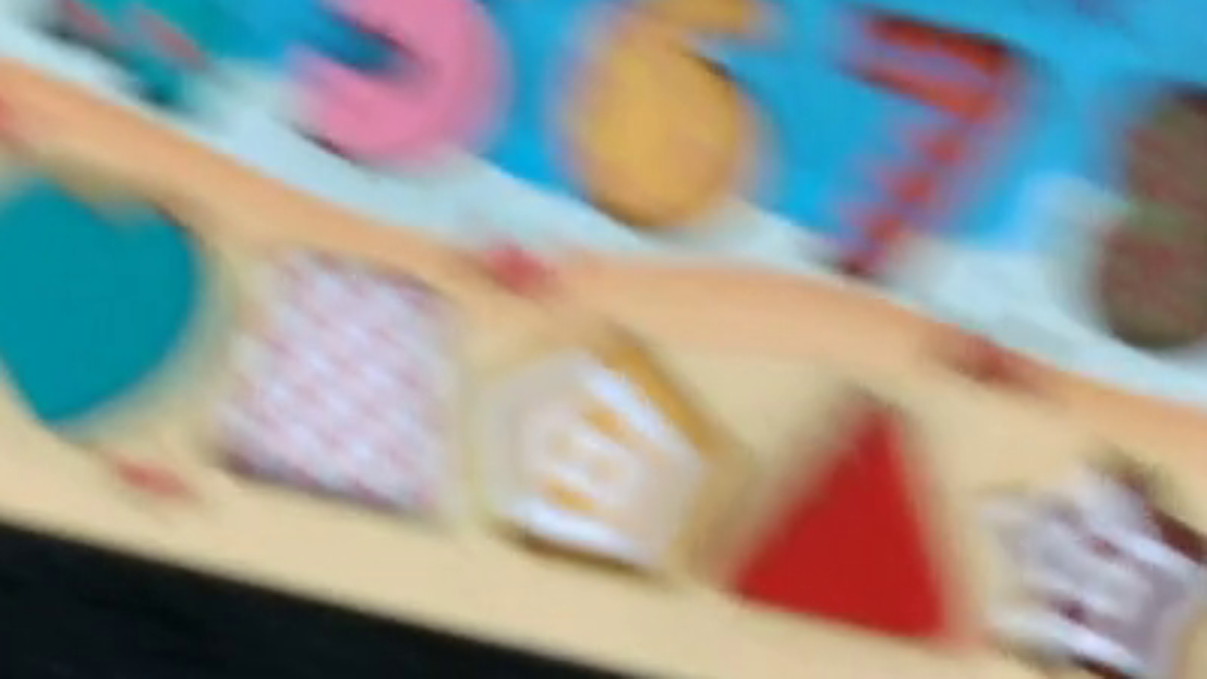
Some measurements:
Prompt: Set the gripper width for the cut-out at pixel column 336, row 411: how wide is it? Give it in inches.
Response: 1.3 in

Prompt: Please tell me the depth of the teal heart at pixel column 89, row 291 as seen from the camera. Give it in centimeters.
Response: 26.0 cm

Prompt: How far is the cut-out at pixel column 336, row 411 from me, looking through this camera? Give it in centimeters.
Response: 27.0 cm

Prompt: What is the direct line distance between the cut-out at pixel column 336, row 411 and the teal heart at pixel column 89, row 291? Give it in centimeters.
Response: 4.0 cm

